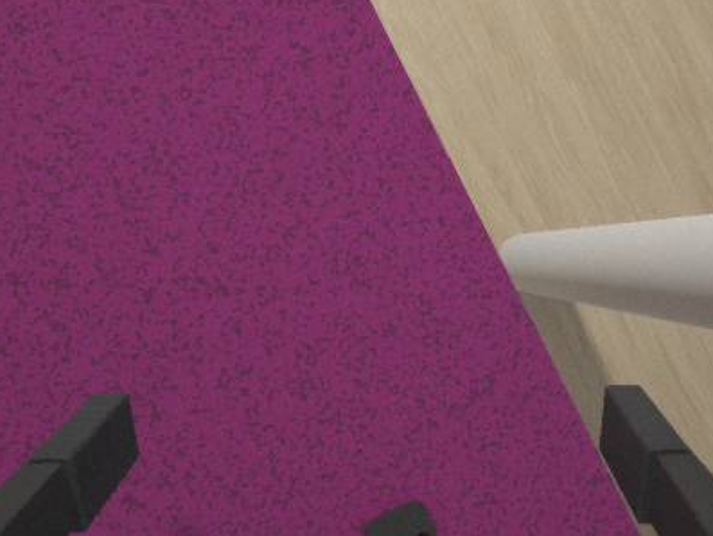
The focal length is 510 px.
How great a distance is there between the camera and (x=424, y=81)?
0.757 metres

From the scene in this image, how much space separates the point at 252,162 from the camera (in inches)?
6.03

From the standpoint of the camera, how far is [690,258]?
341 mm

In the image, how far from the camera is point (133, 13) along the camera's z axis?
150 mm

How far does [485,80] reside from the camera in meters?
0.761

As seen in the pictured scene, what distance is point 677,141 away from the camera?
0.777 metres

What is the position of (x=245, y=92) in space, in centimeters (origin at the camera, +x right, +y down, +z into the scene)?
(-3.3, -5.3, 15.2)

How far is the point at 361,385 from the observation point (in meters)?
0.157

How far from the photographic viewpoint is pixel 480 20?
0.758m

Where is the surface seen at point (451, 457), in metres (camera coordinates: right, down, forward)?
(0.030, 0.057, 0.158)

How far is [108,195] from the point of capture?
0.152 m

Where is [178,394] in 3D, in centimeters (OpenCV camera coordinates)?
(-4.9, 3.5, 15.4)
